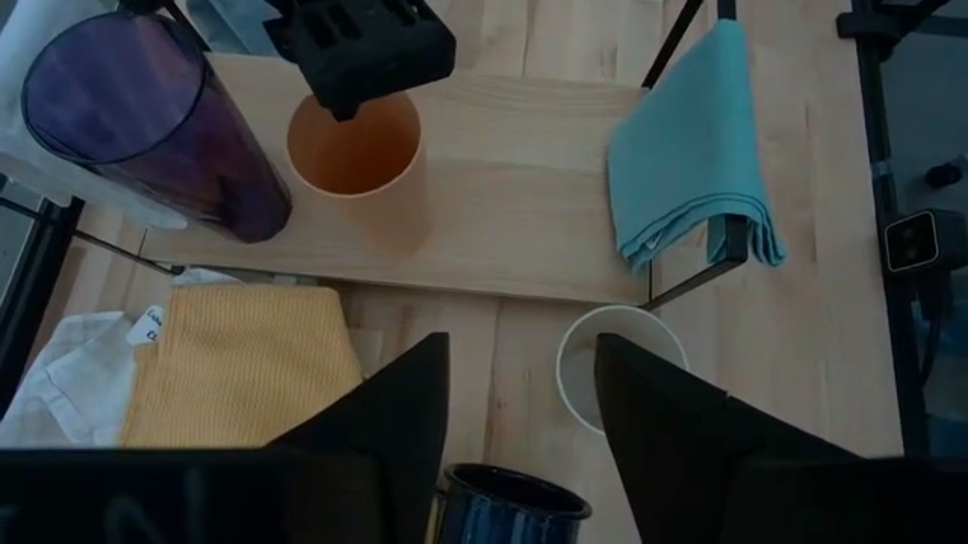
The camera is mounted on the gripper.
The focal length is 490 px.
Is the miss distance between the gripper's straight path and the orange cup at (357, 159) at most 5 centimetres?
=> Nope.
gripper too close to the purple tumbler at (132, 114). which way should it move sideways, left or right?
=> Right.
Should the gripper be moved down or up in the picture so that it moves away from the purple tumbler at (132, 114)?
=> Down.
